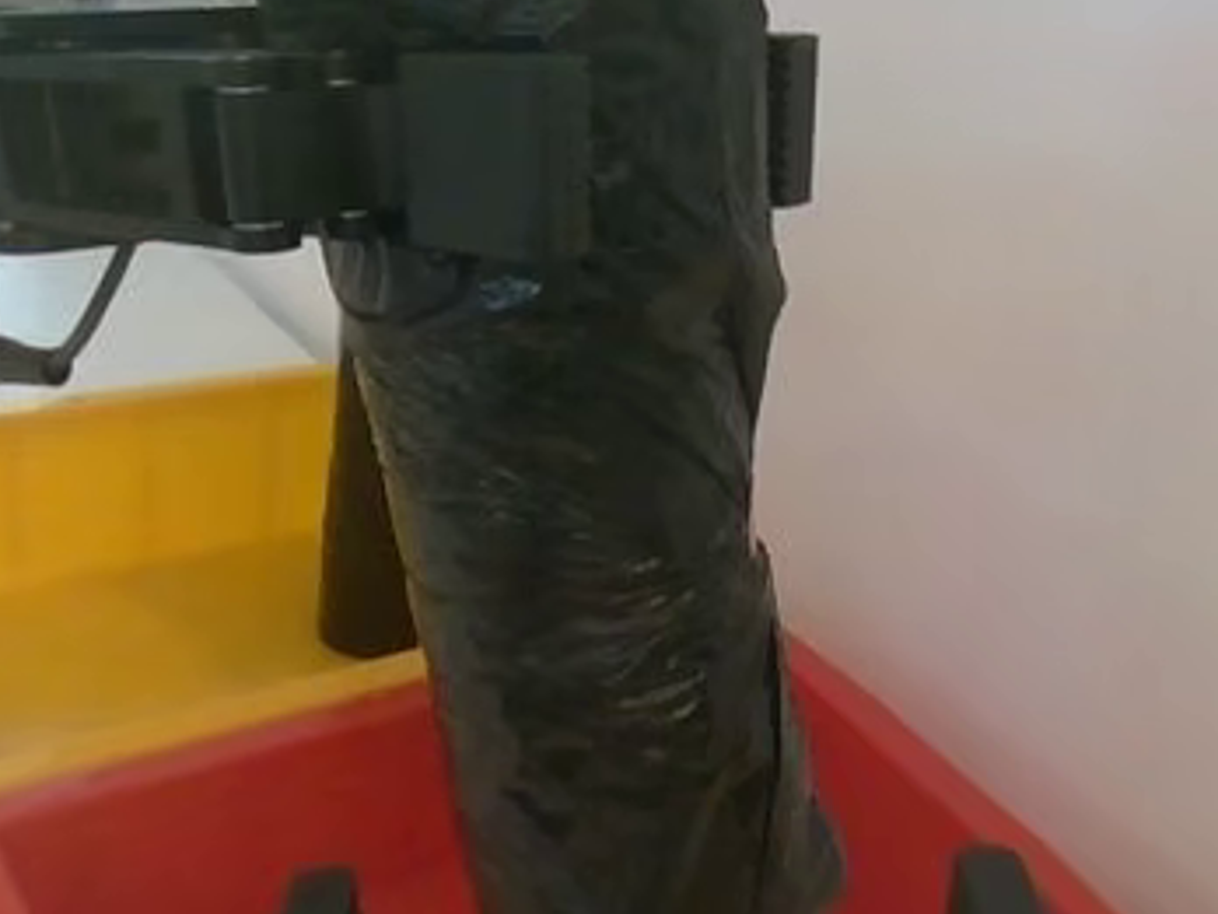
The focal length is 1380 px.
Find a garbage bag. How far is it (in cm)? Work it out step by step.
Location: (561, 407)
Opposite edges: (374, 438), (769, 346)
Size in the image = √((769 - 374)² + (438 - 346)²) = 406 px
Real size ≈ 4.4 cm
Depth = focal length · real size / size in the image = 1380 · 4.4 / 406 = 15.0 cm
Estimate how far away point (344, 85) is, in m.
0.129
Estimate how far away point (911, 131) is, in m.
0.380
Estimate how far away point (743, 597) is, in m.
0.160
